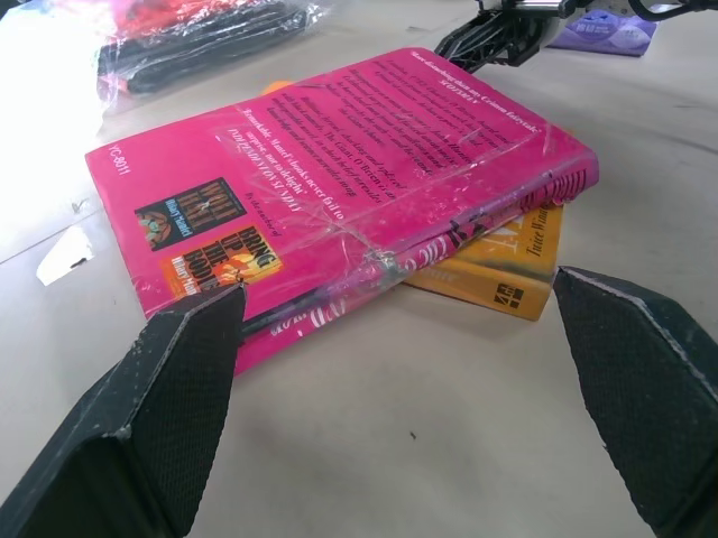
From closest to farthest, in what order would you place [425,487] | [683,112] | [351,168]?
1. [425,487]
2. [351,168]
3. [683,112]

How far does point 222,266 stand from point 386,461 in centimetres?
9.0

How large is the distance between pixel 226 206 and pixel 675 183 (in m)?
0.232

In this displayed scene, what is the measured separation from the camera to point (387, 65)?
27.1cm

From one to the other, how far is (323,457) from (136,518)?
0.296 feet

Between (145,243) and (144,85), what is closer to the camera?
(145,243)

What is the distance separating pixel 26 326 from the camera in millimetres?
191

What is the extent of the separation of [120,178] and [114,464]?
0.574 feet

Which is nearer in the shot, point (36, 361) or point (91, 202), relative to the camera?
point (36, 361)

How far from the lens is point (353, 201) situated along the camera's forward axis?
0.603 feet

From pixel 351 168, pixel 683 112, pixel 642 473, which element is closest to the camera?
pixel 642 473

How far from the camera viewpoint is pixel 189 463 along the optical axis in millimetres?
69

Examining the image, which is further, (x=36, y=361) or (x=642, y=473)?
(x=36, y=361)

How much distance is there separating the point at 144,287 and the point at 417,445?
11.1 cm

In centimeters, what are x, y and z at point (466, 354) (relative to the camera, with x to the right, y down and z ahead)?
(4.2, 3.3, 17.4)

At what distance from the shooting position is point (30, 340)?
18.5 cm

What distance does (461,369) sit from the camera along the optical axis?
0.169m

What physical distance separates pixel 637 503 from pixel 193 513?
7.2 cm

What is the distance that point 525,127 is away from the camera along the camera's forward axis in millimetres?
218

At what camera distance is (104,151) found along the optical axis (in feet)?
0.702

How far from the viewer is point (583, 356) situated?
9.2cm

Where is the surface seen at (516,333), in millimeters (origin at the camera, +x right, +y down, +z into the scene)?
(64, 26, 180)

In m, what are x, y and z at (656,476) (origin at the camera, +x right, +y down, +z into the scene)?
(0.045, 0.031, 0.066)
